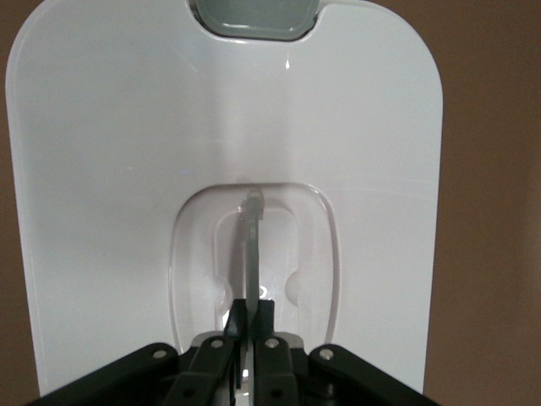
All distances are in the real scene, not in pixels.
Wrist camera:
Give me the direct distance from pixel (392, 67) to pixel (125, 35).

approximately 13.8 cm

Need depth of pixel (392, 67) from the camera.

approximately 18.0 cm

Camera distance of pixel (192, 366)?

approximately 10.1 cm

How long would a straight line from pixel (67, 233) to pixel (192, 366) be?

approximately 10.9 cm

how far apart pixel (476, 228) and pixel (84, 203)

approximately 45.5 cm

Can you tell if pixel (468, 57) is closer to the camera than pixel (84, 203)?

nope

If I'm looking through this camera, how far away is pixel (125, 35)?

approximately 15.2 cm

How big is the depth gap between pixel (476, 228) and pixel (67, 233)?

approximately 26.8 cm

